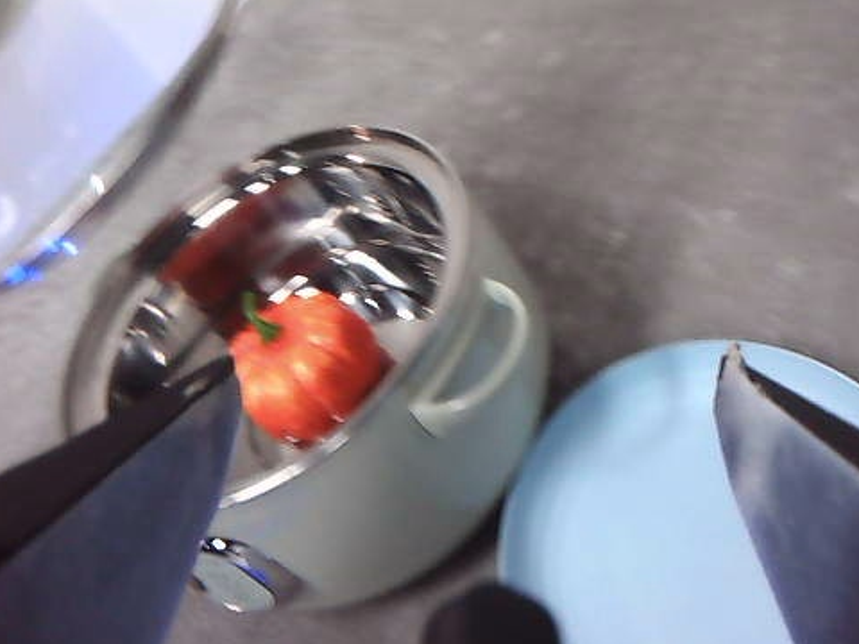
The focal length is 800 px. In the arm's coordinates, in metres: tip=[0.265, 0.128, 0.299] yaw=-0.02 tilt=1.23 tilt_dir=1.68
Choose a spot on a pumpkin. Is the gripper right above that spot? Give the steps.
Pumpkin: pixel (303, 364)
Spot straight below the gripper: below the picture
Error right in the picture ≈ -0.156 m
Error up in the picture ≈ 0.173 m
Picture right, in the arm's axes = (cos(yaw), sin(yaw)) = (cos(-0.02), sin(-0.02)) = (1.000, -0.020)
Picture up, in the arm's axes = (-sin(yaw), cos(yaw)) = (0.020, 1.000)
Move = error right · picture right + error up · picture up = -0.156 · (1.000, -0.020) + 0.173 · (0.020, 1.000) = (-0.153, 0.176) m
Goal = tip + move = (0.265, 0.128) + (-0.153, 0.176) = (0.112, 0.304) m
Length of the move = √((-0.153)² + 0.176²) = 0.233 m
Lined up (within 0.02 m)? 0.233 ≥ 0.02, so no
